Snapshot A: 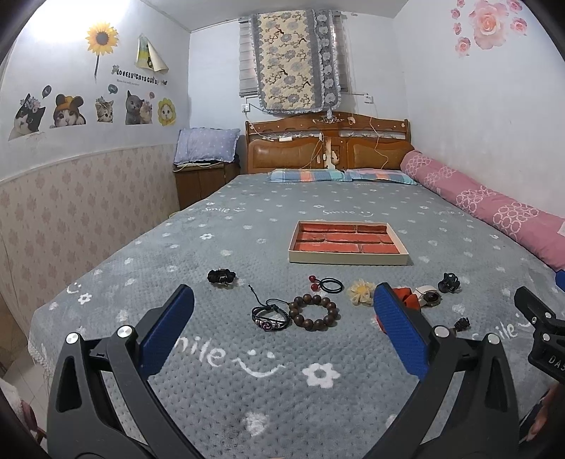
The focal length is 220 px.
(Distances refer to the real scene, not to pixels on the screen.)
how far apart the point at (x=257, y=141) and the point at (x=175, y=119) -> 0.95 m
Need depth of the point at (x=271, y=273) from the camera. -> 0.53 m
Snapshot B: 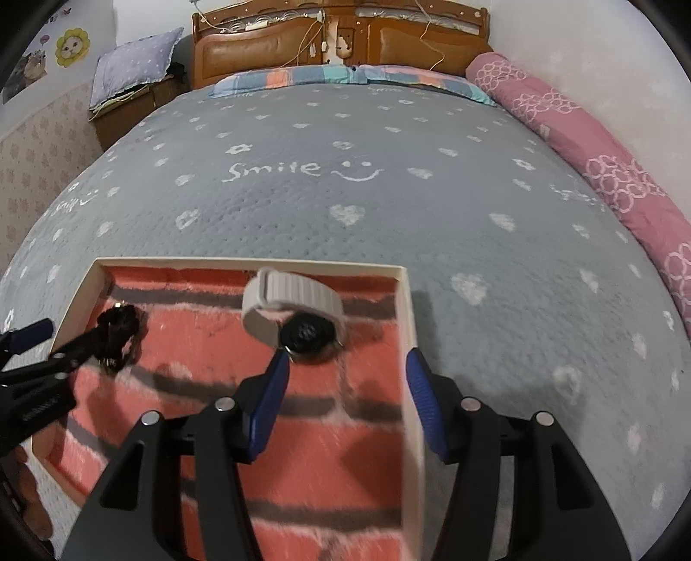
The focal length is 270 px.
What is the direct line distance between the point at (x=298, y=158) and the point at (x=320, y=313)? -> 0.32 m
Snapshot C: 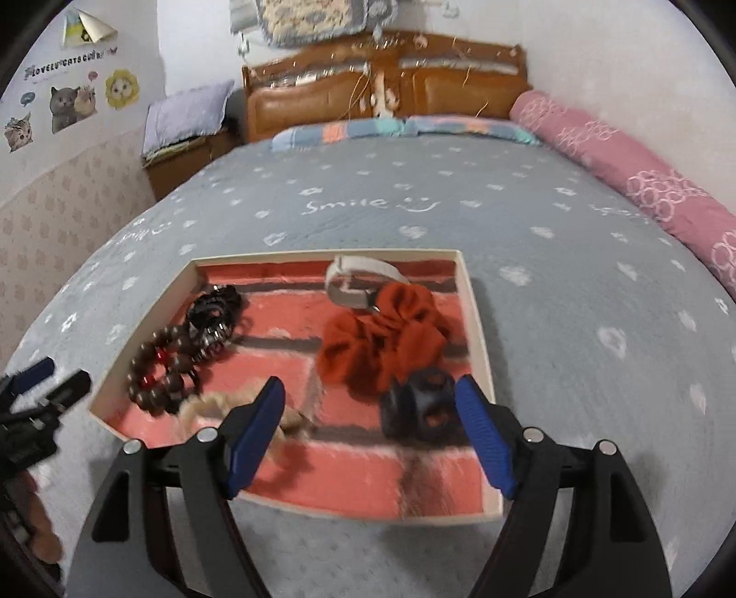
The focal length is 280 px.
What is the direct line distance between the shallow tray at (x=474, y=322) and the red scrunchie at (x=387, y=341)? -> 0.07 m
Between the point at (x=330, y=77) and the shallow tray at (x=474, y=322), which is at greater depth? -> the point at (x=330, y=77)
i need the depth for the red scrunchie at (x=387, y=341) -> 0.20 m
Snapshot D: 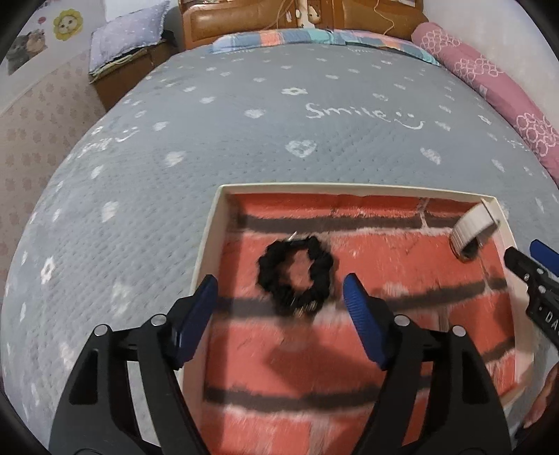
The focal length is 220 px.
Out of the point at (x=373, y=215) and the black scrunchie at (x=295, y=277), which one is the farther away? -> the point at (x=373, y=215)
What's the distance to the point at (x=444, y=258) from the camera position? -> 0.17 m
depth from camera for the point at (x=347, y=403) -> 0.11 m
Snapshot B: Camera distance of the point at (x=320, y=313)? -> 0.15 m
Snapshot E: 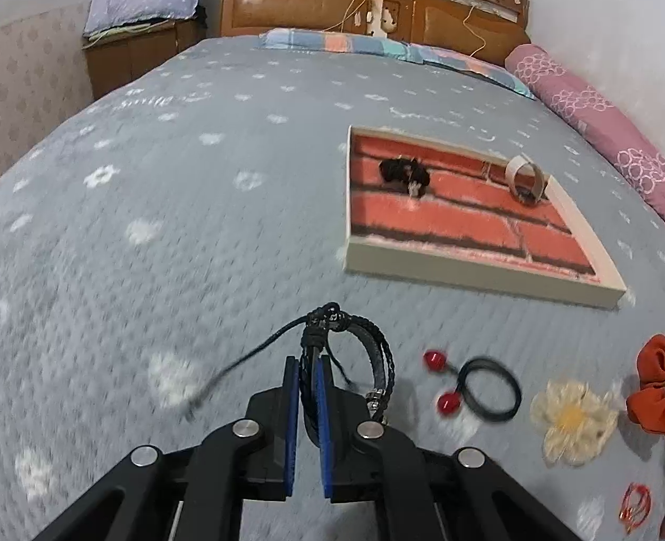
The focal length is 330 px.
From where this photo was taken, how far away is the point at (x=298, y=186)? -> 0.34 m
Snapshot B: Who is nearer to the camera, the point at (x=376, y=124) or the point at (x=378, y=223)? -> the point at (x=378, y=223)
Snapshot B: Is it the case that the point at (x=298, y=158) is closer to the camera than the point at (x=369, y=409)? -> no
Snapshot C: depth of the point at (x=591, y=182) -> 0.60 m
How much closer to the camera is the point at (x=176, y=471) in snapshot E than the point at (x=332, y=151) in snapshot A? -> 1.99 m
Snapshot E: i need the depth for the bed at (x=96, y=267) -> 0.23 m
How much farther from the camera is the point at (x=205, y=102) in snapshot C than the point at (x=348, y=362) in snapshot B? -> 0.99 m
